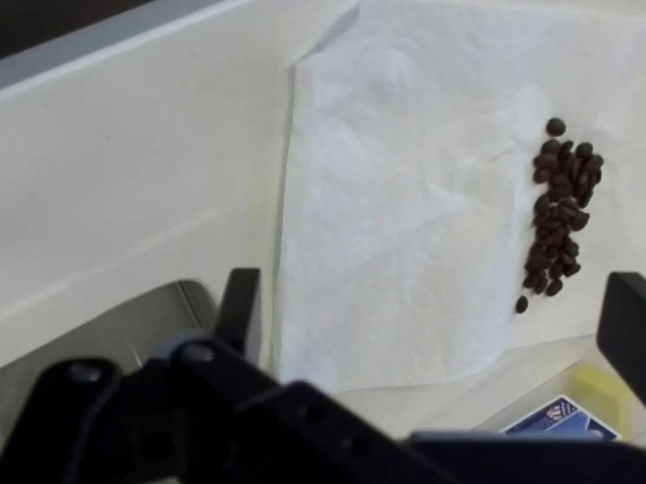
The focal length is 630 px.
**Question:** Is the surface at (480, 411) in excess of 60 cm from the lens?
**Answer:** No.

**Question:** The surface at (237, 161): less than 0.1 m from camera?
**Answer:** No.

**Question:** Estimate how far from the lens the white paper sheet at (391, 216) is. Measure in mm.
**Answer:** 275 mm.

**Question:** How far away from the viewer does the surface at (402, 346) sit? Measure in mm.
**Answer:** 317 mm.

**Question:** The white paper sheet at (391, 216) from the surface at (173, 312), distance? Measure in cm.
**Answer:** 10.1 cm.

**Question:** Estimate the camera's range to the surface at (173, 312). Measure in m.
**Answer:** 0.240 m.

